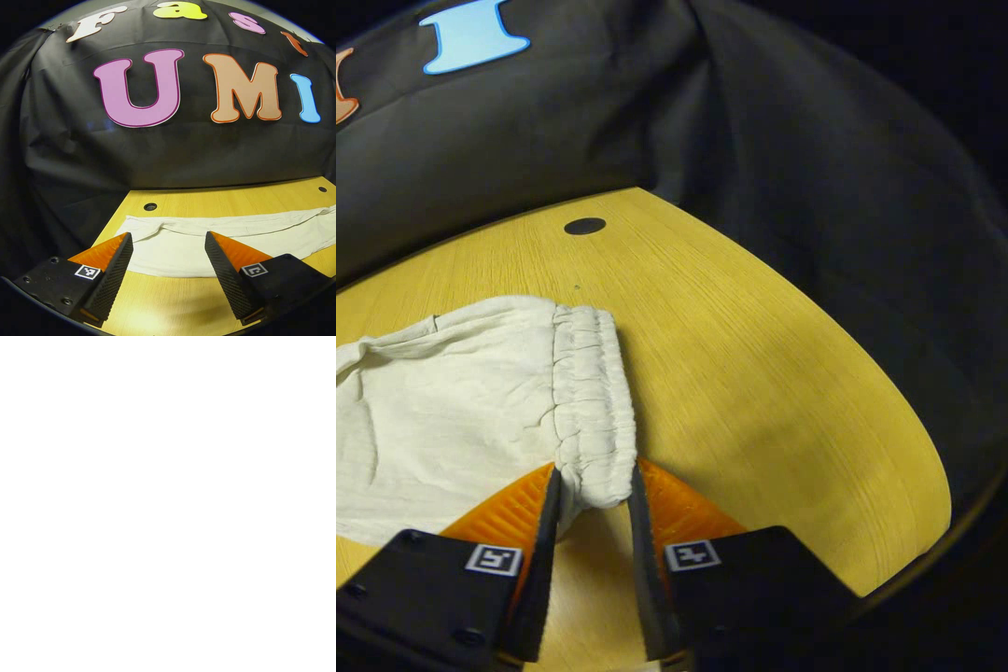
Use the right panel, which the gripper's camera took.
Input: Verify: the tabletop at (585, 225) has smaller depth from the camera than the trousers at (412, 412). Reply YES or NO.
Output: NO
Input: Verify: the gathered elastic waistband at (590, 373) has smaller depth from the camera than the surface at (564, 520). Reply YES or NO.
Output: NO
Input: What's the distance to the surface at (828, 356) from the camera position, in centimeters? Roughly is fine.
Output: The surface at (828, 356) appears at a camera distance of 20 centimeters.
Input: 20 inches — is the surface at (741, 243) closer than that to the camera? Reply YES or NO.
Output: NO
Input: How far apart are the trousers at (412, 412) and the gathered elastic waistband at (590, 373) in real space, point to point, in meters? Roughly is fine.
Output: The real-world distance between the trousers at (412, 412) and the gathered elastic waistband at (590, 373) is approximately 0.12 meters.
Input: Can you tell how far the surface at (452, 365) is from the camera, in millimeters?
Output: The depth of the surface at (452, 365) is 158 millimeters.
